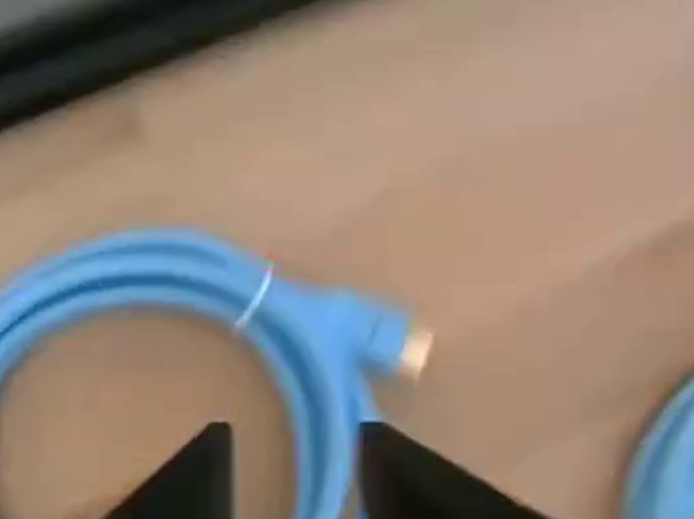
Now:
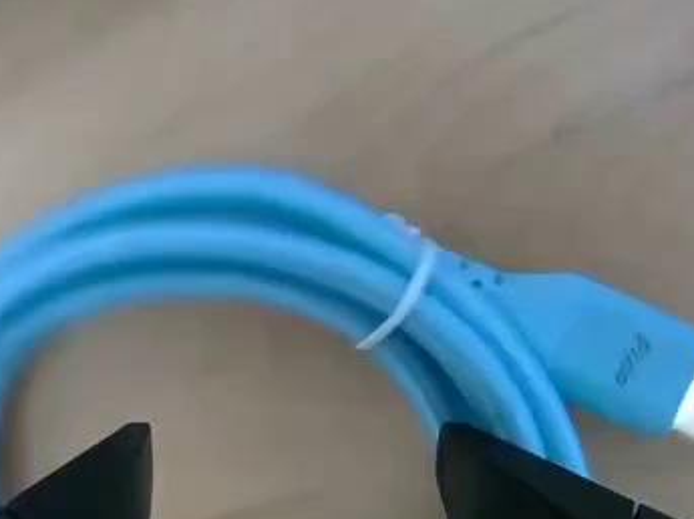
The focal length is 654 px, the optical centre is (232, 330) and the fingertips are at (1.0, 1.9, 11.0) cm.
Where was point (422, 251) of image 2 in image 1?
[267, 262]
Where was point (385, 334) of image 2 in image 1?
[249, 318]
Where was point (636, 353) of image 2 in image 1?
[376, 325]
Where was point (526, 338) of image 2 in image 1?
[321, 311]
